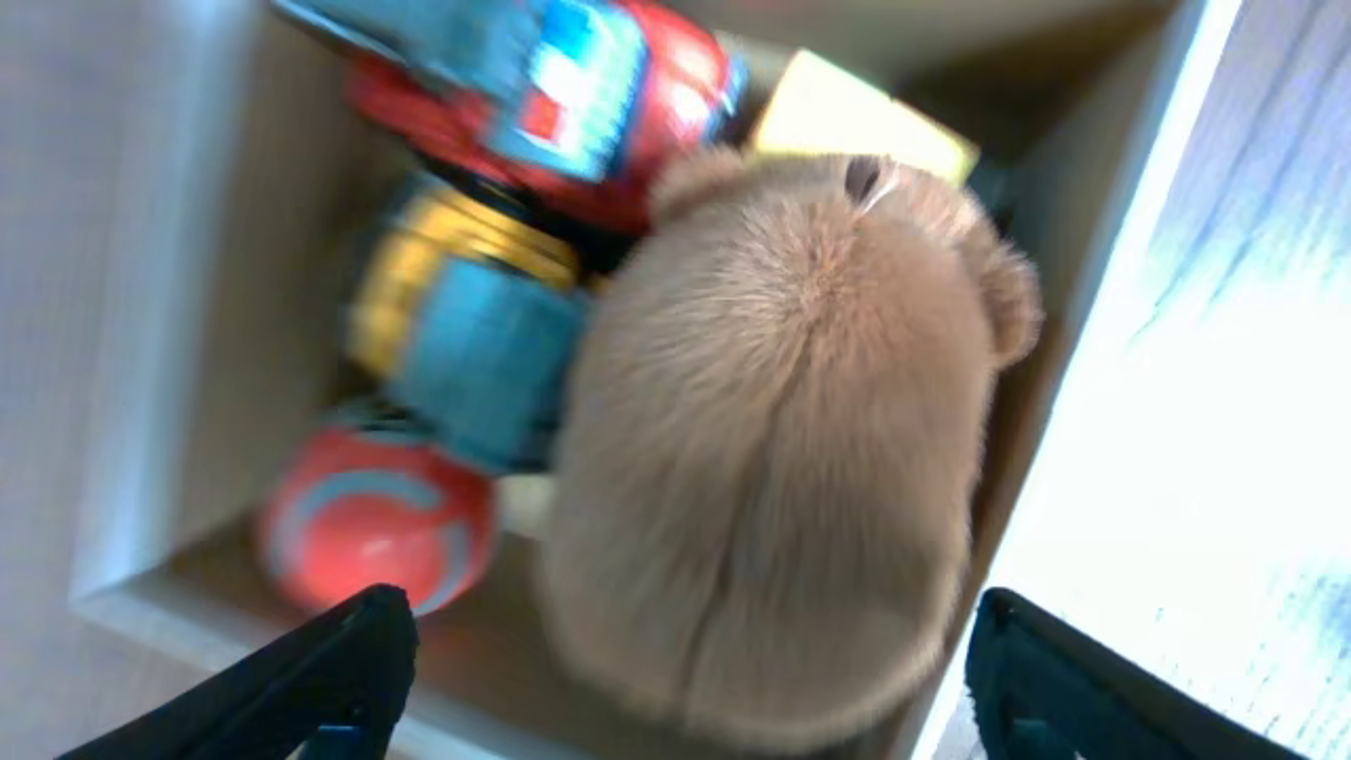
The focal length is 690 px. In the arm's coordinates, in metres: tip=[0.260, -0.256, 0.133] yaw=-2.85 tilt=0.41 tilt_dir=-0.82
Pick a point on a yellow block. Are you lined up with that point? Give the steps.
Yellow block: at (828, 115)
Spot straight below the gripper: (687, 590)
Offset right in the image ≈ 0.020 m
Offset up in the image ≈ 0.092 m
Image right, in the arm's axes = (cos(yaw), sin(yaw)) = (cos(-2.85), sin(-2.85)) = (-0.958, -0.287)
Image up, in the arm's axes = (-sin(yaw), cos(yaw)) = (0.287, -0.958)
Move = offset right × image right + offset up × image up = 0.020 × (-0.958, -0.287) + 0.092 × (0.287, -0.958) = (0.007, -0.094) m
Target = tip + move = (0.260, -0.256) + (0.007, -0.094) = (0.267, -0.350) m
Length of the move = √(0.007² + (-0.094)²) = 0.094 m
Lined up (within 0.02 m)? 0.094 ≥ 0.02, so no
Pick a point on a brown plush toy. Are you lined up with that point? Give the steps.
Brown plush toy: at (817, 313)
Spot straight below the gripper: (687, 590)
Offset right in the image ≈ 0.018 m
Offset up in the image ≈ 0.043 m
Image right, in the arm's axes = (cos(yaw), sin(yaw)) = (cos(-2.85), sin(-2.85)) = (-0.958, -0.287)
Image up, in the arm's axes = (-sin(yaw), cos(yaw)) = (0.287, -0.958)
Move = offset right × image right + offset up × image up = 0.018 × (-0.958, -0.287) + 0.043 × (0.287, -0.958) = (-0.005, -0.046) m
Target = tip + move = (0.260, -0.256) + (-0.005, -0.046) = (0.255, -0.302) m
Length of the move = √((-0.005)² + (-0.046)²) = 0.046 m
Lined up (within 0.02 m)? 0.046 ≥ 0.02, so no
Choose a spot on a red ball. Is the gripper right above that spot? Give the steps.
Red ball: at (376, 516)
Spot straight below the gripper: (687, 590)
Offset right in the image ≈ -0.086 m
Offset up in the image ≈ -0.008 m (measured parallel to the ground, though from here the point appears above the landing spot)
Image right, in the arm's axes = (cos(yaw), sin(yaw)) = (cos(-2.85), sin(-2.85)) = (-0.958, -0.287)
Image up, in the arm's axes = (-sin(yaw), cos(yaw)) = (0.287, -0.958)
Move = offset right × image right + offset up × image up = -0.086 × (-0.958, -0.287) + (-0.008) × (0.287, -0.958) = (0.080, 0.032) m
Target = tip + move = (0.260, -0.256) + (0.080, 0.032) = (0.340, -0.224) m
Length of the move = √(0.080² + 0.032²) = 0.086 m
Lined up (within 0.02 m)? 0.086 ≥ 0.02, so no
